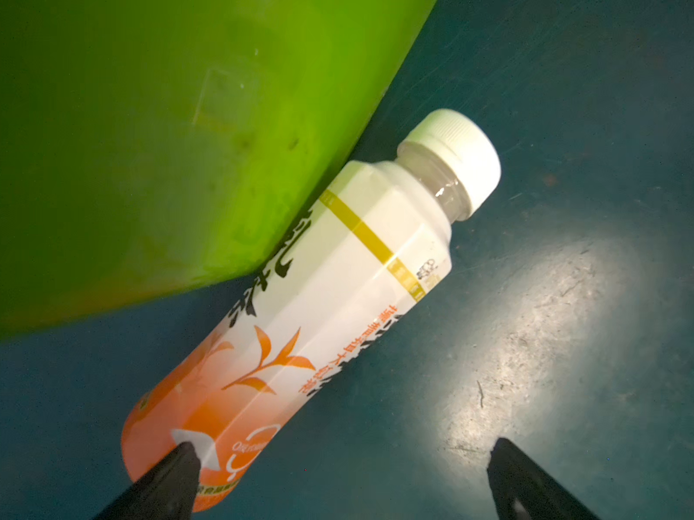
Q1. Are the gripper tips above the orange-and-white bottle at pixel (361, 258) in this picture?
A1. No.

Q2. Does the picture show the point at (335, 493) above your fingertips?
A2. No.

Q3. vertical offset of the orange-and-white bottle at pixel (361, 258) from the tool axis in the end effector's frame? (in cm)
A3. Go 5cm up.

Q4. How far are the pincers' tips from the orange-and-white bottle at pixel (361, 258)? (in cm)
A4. About 6cm from the orange-and-white bottle at pixel (361, 258).

